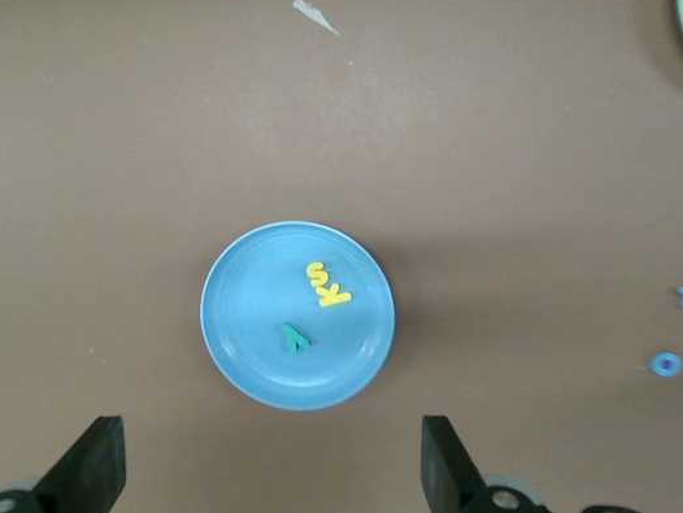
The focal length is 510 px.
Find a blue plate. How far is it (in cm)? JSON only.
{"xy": [260, 299], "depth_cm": 52.2}
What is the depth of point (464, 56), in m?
0.481
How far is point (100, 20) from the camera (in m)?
0.506
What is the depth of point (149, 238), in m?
0.533
